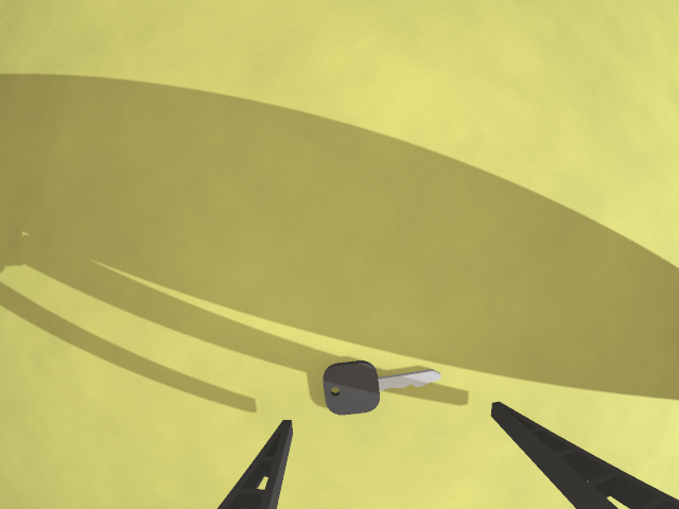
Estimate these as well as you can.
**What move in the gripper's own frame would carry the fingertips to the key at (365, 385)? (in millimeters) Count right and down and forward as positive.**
-12, -15, 5

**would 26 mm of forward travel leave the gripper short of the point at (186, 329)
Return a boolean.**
false

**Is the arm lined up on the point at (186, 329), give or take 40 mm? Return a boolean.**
false

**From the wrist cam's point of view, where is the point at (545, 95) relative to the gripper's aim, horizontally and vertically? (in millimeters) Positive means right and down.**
76, -143

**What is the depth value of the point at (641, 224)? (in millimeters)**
134

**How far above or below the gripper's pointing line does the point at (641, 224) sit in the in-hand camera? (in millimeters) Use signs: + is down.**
-83

